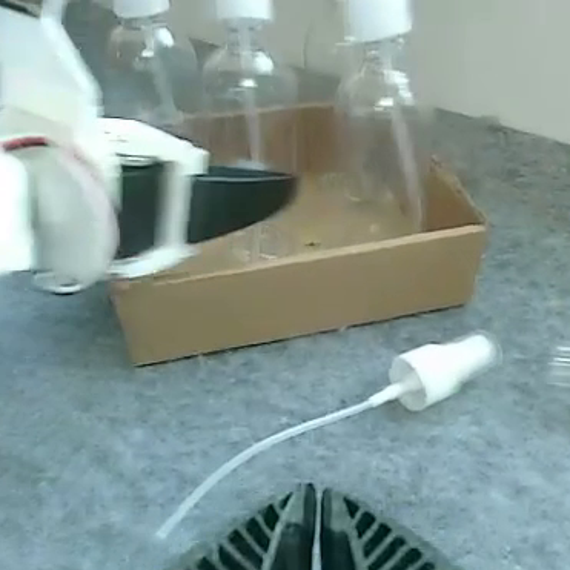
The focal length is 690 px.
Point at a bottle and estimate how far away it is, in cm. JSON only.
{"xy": [383, 122], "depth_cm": 27.4}
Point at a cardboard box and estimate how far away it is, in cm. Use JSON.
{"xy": [355, 269], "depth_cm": 27.9}
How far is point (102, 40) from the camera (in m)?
0.57
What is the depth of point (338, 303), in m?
0.29
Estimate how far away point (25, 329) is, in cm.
30.1
